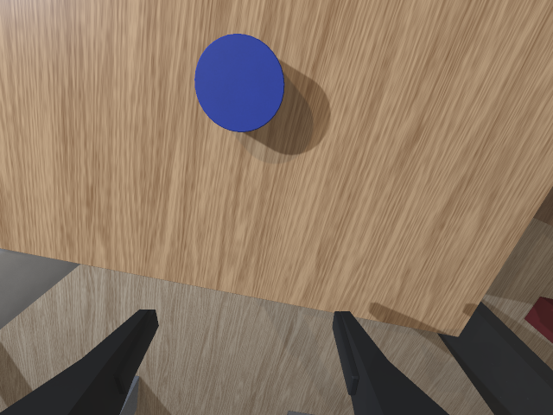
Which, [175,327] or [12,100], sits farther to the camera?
[175,327]

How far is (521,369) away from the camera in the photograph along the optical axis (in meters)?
0.886

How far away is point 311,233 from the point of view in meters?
0.211

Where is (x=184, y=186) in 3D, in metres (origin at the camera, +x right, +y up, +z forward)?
(-0.067, 0.015, 0.197)

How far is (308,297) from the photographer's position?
0.233 metres

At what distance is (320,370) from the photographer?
144.6cm

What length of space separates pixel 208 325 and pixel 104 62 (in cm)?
136.7

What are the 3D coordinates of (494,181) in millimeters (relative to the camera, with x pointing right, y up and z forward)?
(158, 18, 196)

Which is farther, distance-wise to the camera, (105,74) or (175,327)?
(175,327)

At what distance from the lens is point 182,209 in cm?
20.4

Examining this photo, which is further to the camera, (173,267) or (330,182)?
(173,267)

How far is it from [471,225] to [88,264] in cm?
30.6

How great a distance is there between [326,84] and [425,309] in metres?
0.206

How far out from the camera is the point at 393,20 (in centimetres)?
16.1

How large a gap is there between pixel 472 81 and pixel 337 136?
0.090 metres

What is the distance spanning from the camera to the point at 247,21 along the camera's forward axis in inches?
6.33

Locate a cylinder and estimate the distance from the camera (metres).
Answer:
[239,82], 0.150 metres

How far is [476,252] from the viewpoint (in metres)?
0.217
